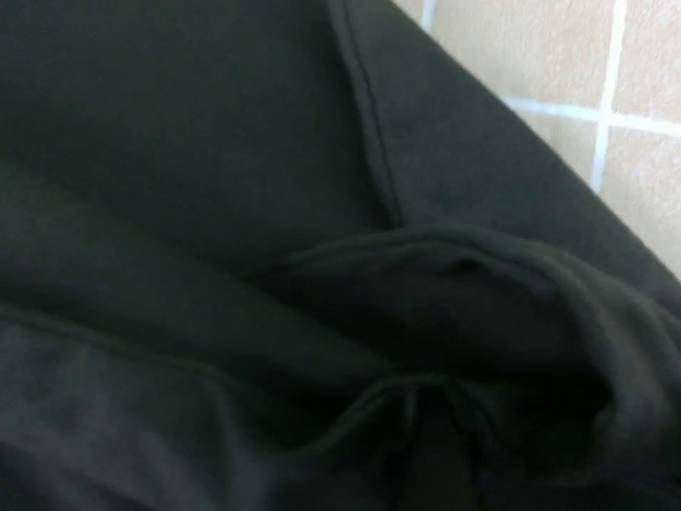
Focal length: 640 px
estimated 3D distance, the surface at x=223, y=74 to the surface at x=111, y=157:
1.2 inches
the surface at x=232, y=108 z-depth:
5.8 inches
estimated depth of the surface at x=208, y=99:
5.8 inches
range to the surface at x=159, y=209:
5.7 inches
